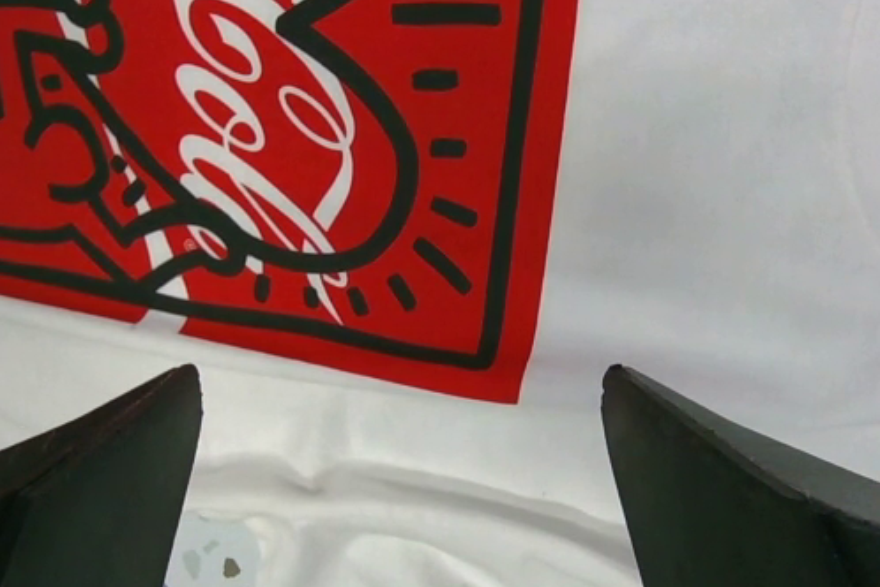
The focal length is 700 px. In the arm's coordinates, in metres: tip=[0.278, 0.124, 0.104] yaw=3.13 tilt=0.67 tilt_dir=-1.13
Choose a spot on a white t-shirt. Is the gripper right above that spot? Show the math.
White t-shirt: pixel (755, 232)
Spot straight below the gripper: (493, 276)
Gap right in the image: about 0.078 m
Gap up in the image: about 0.020 m
Image right, in the arm's axes = (cos(yaw), sin(yaw)) = (cos(3.13), sin(3.13)) = (-1.000, 0.012)
Image up, in the arm's axes = (-sin(yaw), cos(yaw)) = (-0.012, -1.000)
Move = gap right * image right + gap up * image up = 0.078 * (-1.000, 0.012) + 0.020 * (-0.012, -1.000) = (-0.078, -0.019) m
New position = tip + move = (0.278, 0.124) + (-0.078, -0.019) = (0.200, 0.105) m
Length of the move = sqrt((-0.078)^2 + (-0.019)^2) = 0.080 m
Lined up (within 0.02 m)? 0.080 >= 0.02, so no
